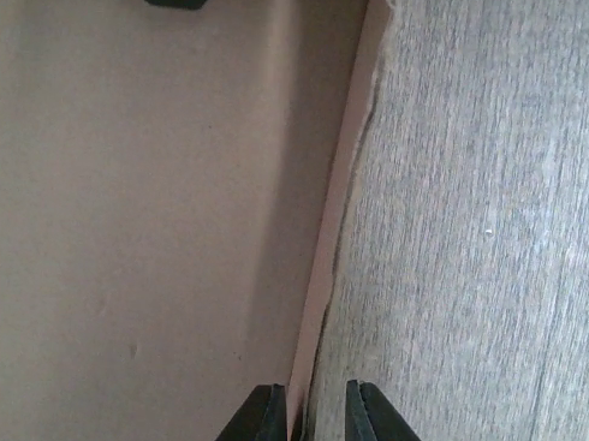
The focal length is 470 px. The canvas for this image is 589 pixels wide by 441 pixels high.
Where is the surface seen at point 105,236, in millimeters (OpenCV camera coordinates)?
(-66, 6, 168)

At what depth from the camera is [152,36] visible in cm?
16.7

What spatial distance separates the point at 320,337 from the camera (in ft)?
0.48

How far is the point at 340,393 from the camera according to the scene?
15.3 centimetres

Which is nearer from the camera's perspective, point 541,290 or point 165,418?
point 541,290

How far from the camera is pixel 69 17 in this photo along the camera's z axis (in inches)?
6.87

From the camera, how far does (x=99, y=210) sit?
169 mm

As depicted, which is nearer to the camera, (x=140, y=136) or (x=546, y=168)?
(x=546, y=168)

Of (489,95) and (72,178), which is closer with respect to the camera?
(489,95)

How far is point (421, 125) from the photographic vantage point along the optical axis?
0.15 m

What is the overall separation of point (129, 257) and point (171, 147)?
4.1 centimetres

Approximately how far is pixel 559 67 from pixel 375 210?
0.07 metres

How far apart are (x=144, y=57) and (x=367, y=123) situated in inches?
3.18

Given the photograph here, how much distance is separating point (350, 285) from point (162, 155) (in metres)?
0.08

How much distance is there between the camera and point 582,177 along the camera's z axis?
0.464 feet

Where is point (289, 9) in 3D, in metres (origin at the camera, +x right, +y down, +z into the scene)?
(-0.002, -0.070, 0.158)

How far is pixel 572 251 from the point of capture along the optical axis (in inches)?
5.57

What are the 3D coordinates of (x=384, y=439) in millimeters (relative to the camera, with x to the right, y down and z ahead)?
(13, 31, 66)

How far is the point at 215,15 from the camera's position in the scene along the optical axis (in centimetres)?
16.3

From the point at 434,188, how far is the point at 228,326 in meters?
0.08
